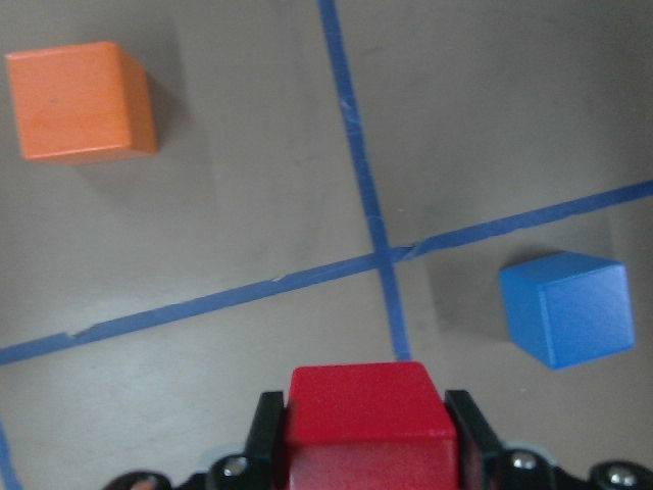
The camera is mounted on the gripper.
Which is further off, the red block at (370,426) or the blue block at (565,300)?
the blue block
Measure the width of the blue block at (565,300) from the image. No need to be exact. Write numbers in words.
seven centimetres
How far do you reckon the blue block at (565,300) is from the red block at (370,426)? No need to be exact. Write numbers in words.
sixteen centimetres
